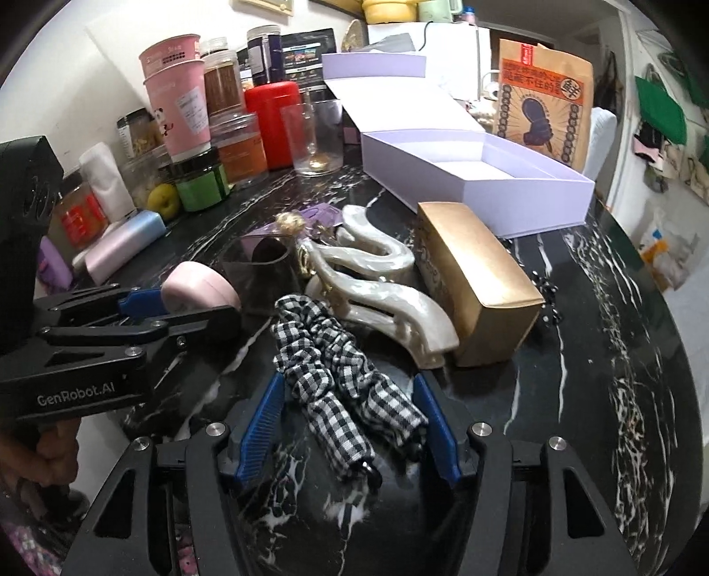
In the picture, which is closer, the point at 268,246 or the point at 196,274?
the point at 196,274

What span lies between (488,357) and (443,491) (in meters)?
0.069

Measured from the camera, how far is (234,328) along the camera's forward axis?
0.136 metres

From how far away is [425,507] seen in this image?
84 millimetres

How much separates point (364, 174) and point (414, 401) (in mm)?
326

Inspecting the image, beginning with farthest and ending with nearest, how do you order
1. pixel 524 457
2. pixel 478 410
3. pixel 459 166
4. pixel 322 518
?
pixel 459 166, pixel 478 410, pixel 322 518, pixel 524 457

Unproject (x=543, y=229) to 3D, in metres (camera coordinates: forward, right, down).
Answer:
(0.218, 0.196, -0.074)

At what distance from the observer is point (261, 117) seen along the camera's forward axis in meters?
0.338

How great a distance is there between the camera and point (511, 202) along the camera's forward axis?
186 millimetres

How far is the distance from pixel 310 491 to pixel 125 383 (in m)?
0.083

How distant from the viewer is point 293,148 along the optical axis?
333 millimetres

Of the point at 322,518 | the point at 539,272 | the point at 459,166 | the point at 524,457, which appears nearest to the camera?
the point at 524,457

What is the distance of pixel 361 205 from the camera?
0.274m

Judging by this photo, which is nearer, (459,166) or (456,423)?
(456,423)

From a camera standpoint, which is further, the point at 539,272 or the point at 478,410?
the point at 539,272

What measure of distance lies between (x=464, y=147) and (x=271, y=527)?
0.496 metres

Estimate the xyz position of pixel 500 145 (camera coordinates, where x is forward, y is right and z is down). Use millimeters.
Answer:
(331, 238, -248)

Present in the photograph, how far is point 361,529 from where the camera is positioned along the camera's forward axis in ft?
0.264

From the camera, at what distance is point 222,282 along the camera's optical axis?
13.7cm

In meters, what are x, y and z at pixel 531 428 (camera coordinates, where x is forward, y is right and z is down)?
(0.100, 0.088, 0.061)

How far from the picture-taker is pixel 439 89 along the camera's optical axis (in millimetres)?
398

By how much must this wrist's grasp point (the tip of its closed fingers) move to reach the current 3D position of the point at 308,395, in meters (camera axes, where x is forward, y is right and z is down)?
(-0.022, -0.018, 0.002)

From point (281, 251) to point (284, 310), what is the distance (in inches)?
2.00

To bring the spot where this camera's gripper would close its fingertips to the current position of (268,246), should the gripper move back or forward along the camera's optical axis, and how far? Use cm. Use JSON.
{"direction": "forward", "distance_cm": 3.5}

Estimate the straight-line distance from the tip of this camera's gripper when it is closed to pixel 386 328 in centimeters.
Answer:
2.9

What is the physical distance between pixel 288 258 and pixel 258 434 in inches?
3.74

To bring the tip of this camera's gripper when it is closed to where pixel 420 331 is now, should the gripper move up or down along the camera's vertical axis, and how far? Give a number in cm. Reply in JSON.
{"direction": "up", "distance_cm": 2.4}
